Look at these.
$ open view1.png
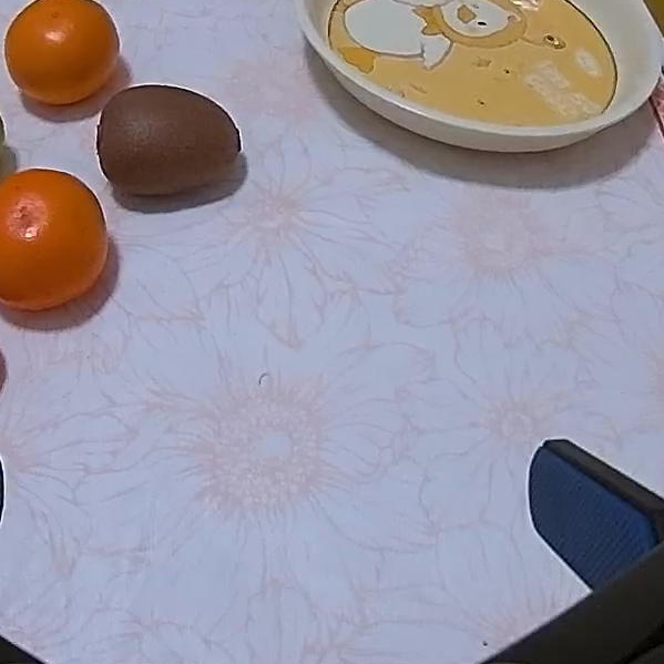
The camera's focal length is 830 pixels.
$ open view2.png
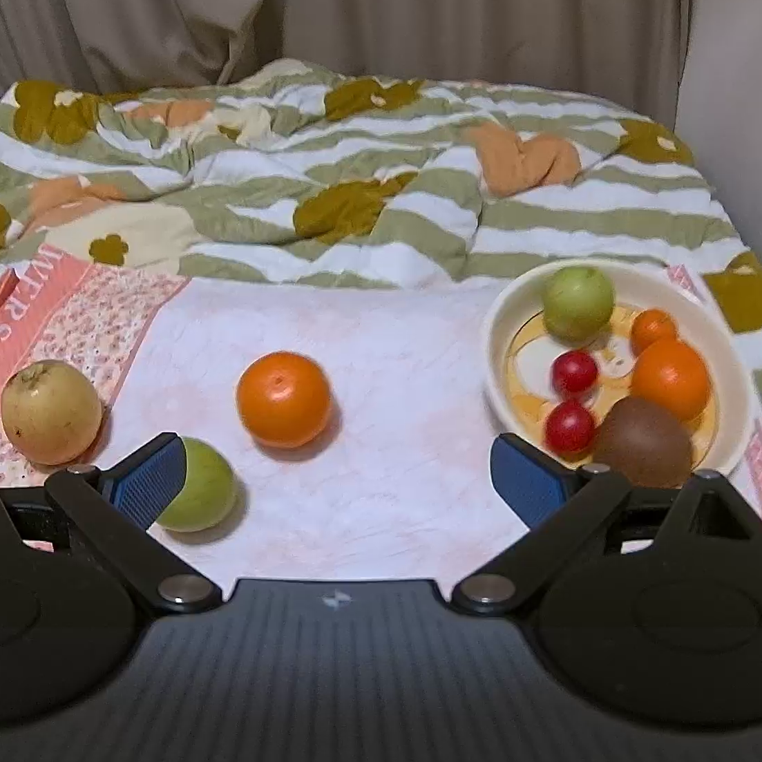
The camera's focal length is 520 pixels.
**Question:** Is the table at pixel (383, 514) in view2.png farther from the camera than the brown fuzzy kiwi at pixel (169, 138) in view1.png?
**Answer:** No

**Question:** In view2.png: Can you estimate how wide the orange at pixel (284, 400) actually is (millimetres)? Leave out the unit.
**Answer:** 57

